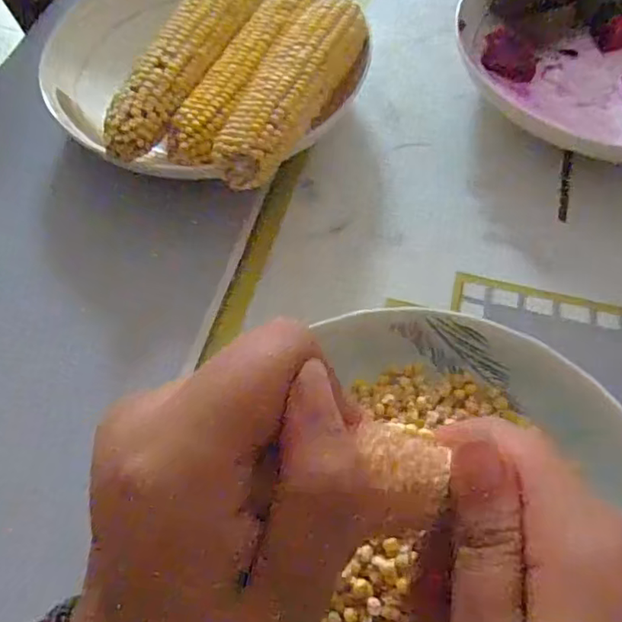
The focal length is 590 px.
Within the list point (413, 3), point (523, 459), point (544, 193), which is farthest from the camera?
point (413, 3)

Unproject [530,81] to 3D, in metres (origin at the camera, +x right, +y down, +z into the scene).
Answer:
(0.146, -0.152, 0.395)

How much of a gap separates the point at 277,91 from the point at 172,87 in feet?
0.24

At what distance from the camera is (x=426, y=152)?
38.1cm

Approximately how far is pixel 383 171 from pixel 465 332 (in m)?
0.14

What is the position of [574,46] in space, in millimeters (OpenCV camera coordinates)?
(183, -184, 413)

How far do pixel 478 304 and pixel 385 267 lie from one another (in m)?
0.06

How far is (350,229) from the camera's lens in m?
0.35

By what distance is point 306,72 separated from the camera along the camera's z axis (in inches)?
12.51

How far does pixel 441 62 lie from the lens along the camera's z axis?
0.43 m

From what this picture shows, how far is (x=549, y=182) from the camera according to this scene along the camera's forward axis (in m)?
0.37

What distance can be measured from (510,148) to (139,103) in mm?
231

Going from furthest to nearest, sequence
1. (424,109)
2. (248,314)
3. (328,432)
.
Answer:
(424,109), (248,314), (328,432)

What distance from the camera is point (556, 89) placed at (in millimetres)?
391

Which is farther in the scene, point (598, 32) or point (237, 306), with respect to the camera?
point (598, 32)

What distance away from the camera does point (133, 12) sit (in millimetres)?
421

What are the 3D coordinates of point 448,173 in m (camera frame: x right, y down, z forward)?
(0.086, -0.086, 0.371)

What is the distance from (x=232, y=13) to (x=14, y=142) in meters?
0.17

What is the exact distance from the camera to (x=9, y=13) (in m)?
0.48

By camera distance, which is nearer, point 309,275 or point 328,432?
point 328,432

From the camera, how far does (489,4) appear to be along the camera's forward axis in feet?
1.33

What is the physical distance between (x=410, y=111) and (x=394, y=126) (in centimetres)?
1.9

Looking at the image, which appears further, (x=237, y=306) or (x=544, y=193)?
(x=544, y=193)
